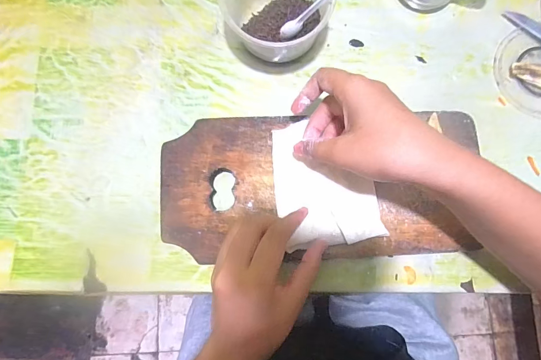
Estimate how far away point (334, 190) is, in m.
0.304
